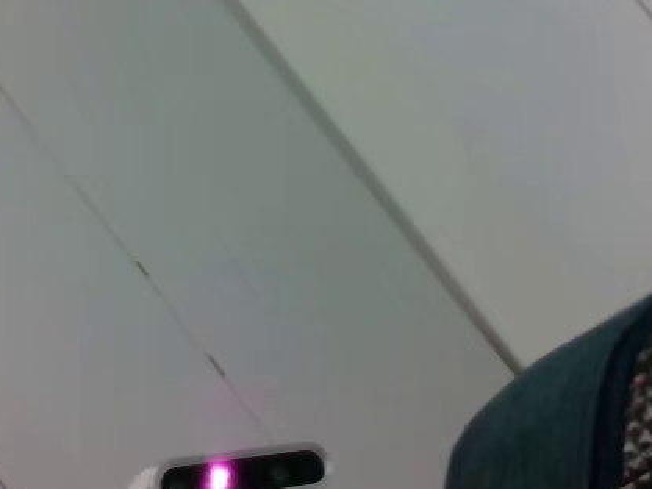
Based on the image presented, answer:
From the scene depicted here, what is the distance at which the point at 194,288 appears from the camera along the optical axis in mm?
1328

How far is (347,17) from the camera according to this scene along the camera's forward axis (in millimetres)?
1034

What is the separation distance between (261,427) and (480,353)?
0.329 metres

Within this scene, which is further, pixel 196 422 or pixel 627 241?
pixel 196 422

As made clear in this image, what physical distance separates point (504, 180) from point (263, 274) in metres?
0.457

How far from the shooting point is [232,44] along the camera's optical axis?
1.329 metres

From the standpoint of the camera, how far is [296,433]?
4.429 feet

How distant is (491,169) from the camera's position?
997mm

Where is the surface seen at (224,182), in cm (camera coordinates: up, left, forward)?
(8.9, 14.4, 133.1)

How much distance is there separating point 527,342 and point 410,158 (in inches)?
12.64

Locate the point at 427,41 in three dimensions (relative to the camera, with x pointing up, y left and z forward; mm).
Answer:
(197, -98, 915)

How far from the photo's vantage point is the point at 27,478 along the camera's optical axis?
1.293m

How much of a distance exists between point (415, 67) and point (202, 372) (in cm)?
57.1

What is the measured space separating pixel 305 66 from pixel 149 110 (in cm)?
23.4

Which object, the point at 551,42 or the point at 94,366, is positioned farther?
the point at 94,366

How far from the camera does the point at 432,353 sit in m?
1.372

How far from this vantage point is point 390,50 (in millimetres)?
1001

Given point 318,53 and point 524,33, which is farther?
point 318,53

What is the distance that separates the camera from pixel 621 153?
0.780 metres

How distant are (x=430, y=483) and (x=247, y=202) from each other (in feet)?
1.571

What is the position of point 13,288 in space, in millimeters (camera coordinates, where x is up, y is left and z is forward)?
(-60, 430, 1290)
